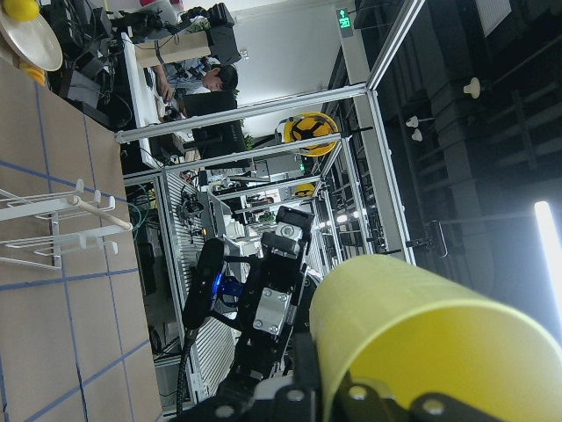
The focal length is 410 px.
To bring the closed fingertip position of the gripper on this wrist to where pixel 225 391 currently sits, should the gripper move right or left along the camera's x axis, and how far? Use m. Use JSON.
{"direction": "left", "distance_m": 0.055}

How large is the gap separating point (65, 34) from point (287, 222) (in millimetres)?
1144

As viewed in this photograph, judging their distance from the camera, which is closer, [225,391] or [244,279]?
[225,391]

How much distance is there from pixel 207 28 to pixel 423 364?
2.240 m

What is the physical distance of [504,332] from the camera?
140 millimetres

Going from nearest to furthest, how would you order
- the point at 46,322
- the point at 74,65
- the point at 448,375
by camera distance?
the point at 448,375, the point at 46,322, the point at 74,65

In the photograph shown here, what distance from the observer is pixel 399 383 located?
18.2 centimetres

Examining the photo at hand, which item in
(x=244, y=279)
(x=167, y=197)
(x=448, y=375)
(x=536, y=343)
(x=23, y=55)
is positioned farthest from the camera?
(x=167, y=197)

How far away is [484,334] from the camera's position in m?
0.152

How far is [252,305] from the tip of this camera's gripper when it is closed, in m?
0.178

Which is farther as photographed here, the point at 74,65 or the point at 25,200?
the point at 74,65

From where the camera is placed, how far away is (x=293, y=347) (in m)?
0.145

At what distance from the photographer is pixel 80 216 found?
1035 mm

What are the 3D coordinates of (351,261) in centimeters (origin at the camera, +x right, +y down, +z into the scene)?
(3.3, 2.4, 19.8)

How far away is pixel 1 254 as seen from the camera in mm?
734

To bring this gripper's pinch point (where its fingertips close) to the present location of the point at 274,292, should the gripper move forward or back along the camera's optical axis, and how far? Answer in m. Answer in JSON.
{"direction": "forward", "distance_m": 0.160}

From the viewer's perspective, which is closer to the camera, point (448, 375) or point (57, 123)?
point (448, 375)

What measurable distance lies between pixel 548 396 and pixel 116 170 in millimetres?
1429

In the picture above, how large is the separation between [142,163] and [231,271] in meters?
1.721

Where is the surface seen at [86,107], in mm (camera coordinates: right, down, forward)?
(-598, -319, 1236)

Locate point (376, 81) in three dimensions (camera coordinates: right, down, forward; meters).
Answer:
(0.301, -0.426, 1.322)

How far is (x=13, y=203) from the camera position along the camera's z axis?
0.797m

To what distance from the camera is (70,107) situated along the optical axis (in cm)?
112.8

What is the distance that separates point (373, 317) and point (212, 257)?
259mm

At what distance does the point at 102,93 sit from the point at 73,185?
1.382 ft

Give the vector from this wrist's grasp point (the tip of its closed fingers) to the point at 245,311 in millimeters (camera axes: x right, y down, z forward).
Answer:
(-44, 24, 175)

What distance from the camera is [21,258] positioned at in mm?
787
